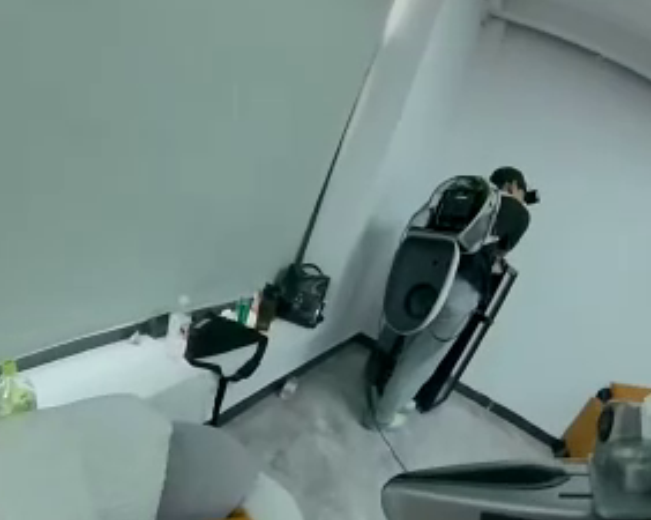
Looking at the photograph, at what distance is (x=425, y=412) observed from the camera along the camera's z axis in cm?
207.6

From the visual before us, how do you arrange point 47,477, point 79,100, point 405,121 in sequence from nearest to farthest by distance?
point 47,477
point 79,100
point 405,121

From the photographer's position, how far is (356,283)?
2196 mm

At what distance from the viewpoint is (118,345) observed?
1.017m

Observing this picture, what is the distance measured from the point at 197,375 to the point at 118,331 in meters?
0.308

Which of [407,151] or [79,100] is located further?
[407,151]

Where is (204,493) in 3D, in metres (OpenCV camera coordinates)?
(-0.278, 0.522, 0.643)

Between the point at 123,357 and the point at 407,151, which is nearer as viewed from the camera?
the point at 123,357

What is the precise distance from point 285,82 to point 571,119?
2.058m

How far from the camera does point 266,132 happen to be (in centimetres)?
127.7

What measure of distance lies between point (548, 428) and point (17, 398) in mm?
3115

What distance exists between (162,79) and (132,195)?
0.300 m

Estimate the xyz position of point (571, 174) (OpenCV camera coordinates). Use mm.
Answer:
(1643, -660, 2218)

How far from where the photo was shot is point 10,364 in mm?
514

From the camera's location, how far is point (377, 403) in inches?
67.04

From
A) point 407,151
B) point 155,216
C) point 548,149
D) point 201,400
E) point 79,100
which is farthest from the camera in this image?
point 548,149

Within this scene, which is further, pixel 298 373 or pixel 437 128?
pixel 437 128

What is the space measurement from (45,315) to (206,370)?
1.774ft

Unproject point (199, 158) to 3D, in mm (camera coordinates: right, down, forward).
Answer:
(-364, -316, 1033)

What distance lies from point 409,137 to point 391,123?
0.251m

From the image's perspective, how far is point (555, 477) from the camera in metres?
0.125

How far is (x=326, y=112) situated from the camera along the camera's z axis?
1574 mm

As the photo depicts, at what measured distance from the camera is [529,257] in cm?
234.2
